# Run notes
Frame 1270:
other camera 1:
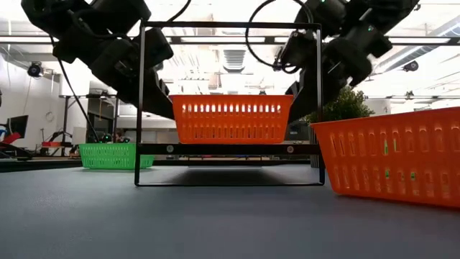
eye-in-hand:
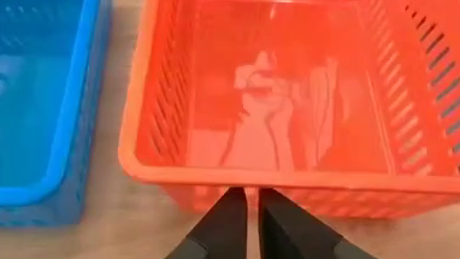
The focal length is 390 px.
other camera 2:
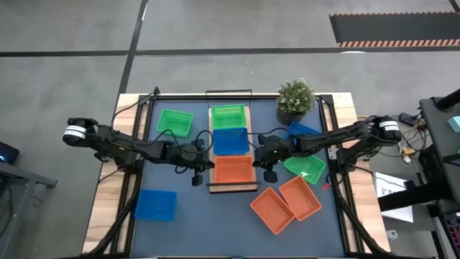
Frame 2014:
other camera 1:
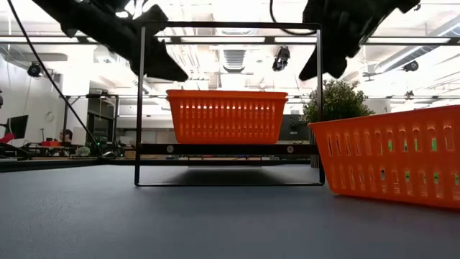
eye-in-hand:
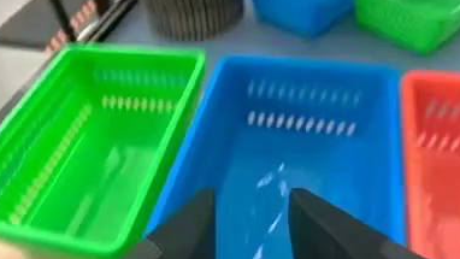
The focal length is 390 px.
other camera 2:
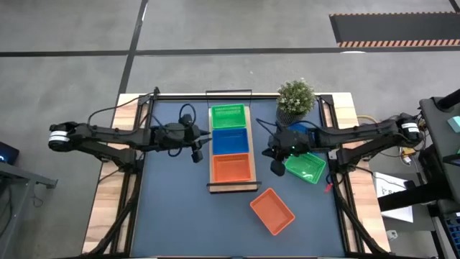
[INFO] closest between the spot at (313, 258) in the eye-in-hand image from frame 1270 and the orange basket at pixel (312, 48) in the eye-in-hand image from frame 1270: the spot at (313, 258) in the eye-in-hand image from frame 1270
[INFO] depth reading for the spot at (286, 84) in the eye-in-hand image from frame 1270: 18.7 cm
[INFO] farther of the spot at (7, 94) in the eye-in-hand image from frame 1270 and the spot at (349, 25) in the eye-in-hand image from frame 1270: the spot at (349, 25) in the eye-in-hand image from frame 1270
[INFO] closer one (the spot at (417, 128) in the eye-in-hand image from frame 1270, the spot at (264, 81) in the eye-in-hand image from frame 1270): the spot at (417, 128) in the eye-in-hand image from frame 1270
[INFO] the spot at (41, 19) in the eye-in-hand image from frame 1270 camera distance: 19.8 cm
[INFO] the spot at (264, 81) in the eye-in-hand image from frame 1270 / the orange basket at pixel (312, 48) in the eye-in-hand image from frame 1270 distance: 3.4 cm
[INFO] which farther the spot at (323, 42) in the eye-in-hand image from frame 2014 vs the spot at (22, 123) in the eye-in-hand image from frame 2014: the spot at (323, 42) in the eye-in-hand image from frame 2014
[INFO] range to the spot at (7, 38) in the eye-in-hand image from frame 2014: 206.0 cm
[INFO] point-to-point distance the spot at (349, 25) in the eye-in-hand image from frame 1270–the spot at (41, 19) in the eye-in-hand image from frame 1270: 16.2 cm
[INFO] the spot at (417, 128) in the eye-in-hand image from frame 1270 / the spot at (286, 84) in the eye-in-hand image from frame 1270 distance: 6.0 cm
